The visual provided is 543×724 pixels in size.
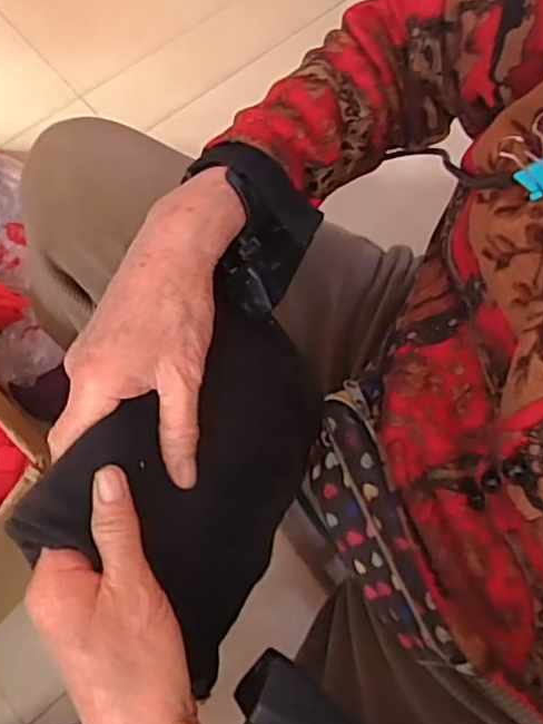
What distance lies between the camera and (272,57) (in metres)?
1.114

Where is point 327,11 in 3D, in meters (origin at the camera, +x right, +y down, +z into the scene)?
(0.097, -0.601, 1.133)

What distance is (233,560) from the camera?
1.945 ft

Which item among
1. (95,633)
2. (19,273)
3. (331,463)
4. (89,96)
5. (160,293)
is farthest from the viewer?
(89,96)

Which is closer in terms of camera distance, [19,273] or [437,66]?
[437,66]

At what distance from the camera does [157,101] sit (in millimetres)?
1082

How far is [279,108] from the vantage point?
36.8cm

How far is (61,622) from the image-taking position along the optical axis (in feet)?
0.937

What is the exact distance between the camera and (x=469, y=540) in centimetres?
34.7

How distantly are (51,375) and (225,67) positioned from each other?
601 mm

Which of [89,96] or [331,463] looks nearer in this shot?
[331,463]

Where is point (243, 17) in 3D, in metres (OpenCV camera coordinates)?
(-0.048, -0.583, 1.117)

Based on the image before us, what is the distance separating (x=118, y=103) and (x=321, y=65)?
0.782 metres

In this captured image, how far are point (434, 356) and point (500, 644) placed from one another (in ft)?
0.506

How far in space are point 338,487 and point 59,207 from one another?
294mm

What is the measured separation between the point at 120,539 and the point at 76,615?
36 millimetres

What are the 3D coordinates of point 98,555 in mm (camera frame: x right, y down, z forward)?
(-78, 87, 307)

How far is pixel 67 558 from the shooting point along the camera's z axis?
30.3 cm

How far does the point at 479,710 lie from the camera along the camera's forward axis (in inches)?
17.00

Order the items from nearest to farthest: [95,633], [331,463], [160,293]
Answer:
1. [95,633]
2. [160,293]
3. [331,463]

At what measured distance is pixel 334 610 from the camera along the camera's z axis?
0.527 m

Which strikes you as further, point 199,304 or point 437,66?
point 437,66

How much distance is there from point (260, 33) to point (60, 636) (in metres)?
1.069
